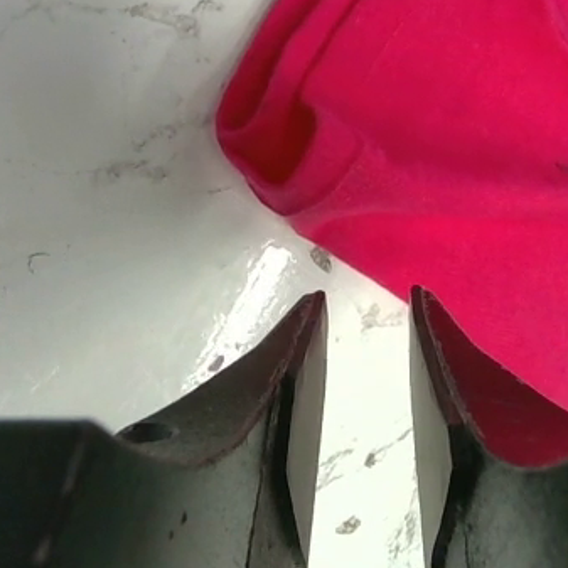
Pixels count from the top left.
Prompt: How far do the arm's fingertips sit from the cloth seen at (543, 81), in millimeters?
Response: ~119 millimeters

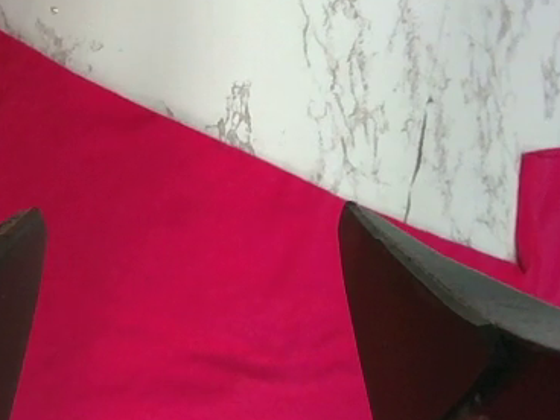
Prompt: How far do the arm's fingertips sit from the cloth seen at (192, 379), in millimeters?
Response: ~187 millimeters

